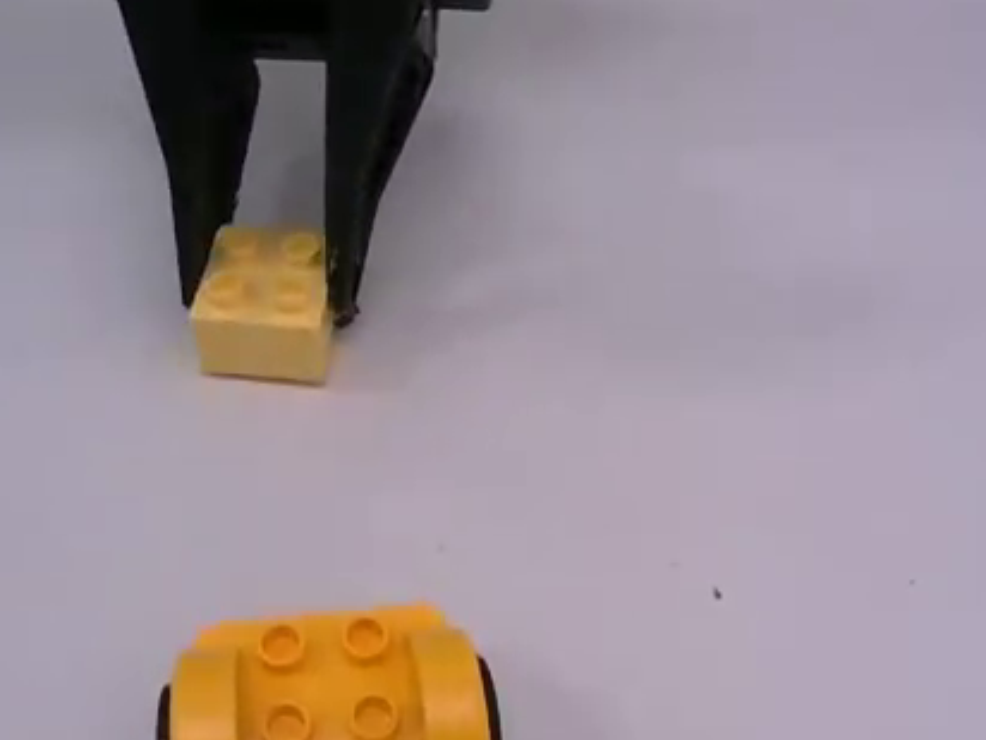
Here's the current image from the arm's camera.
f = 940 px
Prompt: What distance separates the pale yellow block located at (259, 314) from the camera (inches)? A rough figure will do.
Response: The camera is 9 inches from the pale yellow block located at (259, 314).

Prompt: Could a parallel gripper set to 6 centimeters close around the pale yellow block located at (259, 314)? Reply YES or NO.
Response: YES

